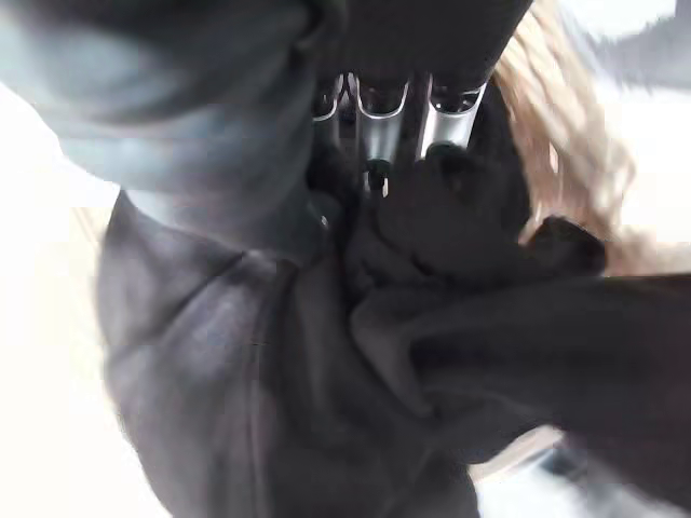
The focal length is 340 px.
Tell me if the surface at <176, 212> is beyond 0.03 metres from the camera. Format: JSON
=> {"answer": true}
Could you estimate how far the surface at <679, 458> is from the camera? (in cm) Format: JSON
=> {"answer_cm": 6.7}
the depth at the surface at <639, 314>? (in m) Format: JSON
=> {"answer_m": 0.072}
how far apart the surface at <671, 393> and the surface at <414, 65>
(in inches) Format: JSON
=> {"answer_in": 3.3}
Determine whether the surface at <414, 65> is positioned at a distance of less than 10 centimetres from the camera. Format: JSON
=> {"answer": true}
